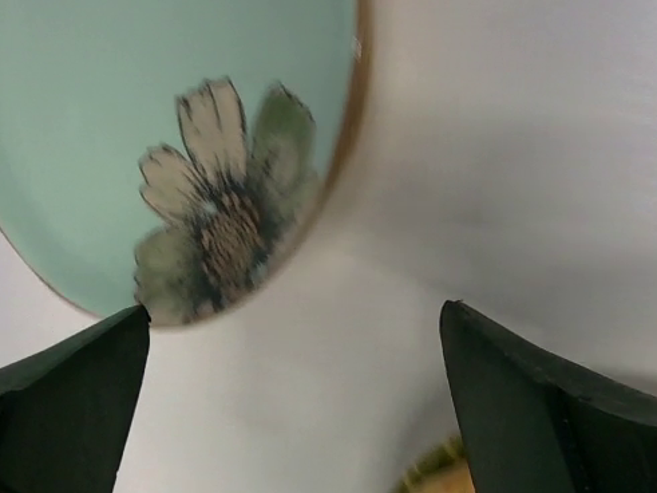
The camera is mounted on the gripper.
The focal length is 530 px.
- Estimate the distance between the camera and the spot at pixel column 614, row 184. I need it in centimeters.
- Approximately 14.1 cm.
- What's the camera's distance to the spot at pixel column 348, row 73 in centimeters?
- It's roughly 14.7 cm from the lens.
- If I drew a straight line from the spot at pixel column 380, row 50 to the spot at pixel column 451, row 382, how long would it be in centimeters?
- ~9.9 cm
